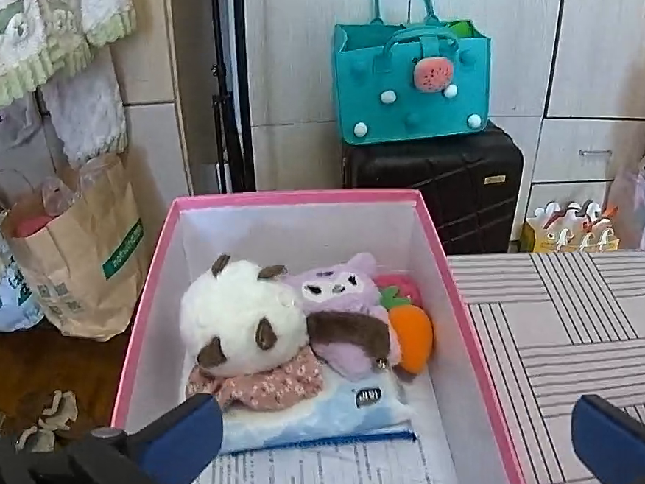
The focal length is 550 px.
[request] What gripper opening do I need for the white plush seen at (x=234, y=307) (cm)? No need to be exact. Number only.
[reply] 8
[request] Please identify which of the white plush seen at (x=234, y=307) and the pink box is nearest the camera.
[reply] white plush
